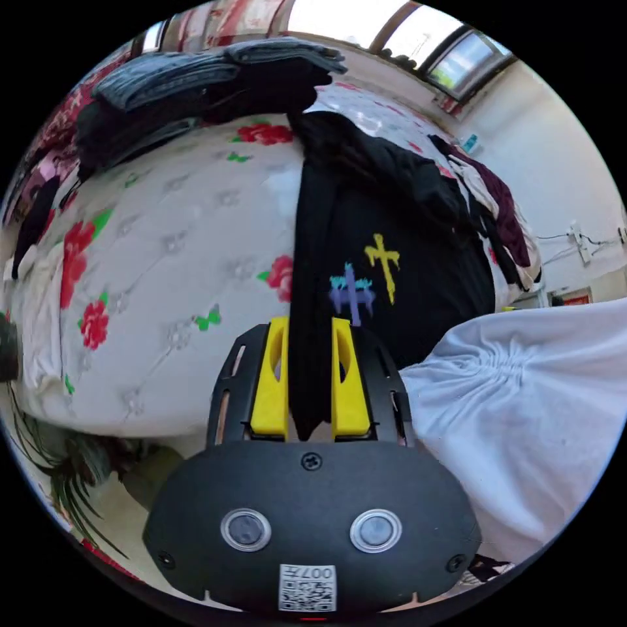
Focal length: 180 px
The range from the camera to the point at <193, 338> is 24 cm.
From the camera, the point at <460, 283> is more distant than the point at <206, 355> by 17 cm.
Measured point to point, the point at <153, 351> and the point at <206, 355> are 9 cm apart.
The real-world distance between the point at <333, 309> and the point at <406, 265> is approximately 21 cm.
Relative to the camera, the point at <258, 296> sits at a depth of 28 cm.
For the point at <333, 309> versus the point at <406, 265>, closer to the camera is the point at <333, 309>.
